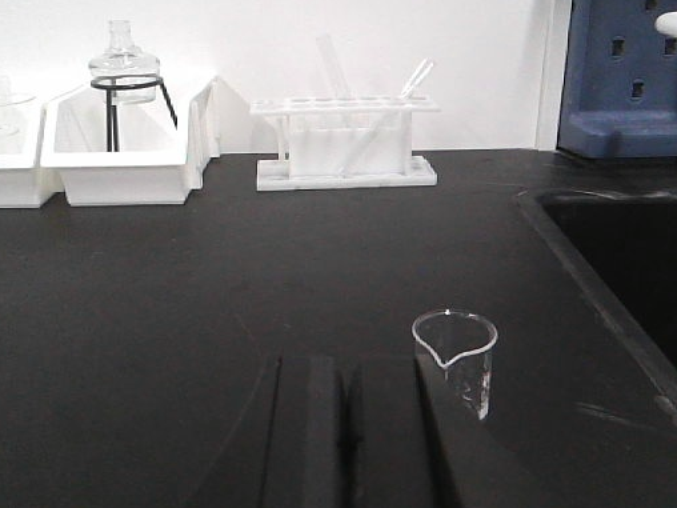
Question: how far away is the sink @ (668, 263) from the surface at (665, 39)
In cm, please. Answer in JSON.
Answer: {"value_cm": 29.9}

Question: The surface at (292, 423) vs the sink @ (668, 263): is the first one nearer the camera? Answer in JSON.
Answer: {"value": true}

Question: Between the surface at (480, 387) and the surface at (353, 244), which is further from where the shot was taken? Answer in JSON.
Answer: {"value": "surface at (353, 244)"}

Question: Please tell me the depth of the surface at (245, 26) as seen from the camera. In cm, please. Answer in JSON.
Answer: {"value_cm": 85.6}

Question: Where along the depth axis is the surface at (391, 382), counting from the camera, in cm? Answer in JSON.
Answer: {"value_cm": 10.9}

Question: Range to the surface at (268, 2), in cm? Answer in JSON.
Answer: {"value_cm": 84.3}

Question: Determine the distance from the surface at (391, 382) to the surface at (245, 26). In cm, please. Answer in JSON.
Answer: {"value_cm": 82.2}

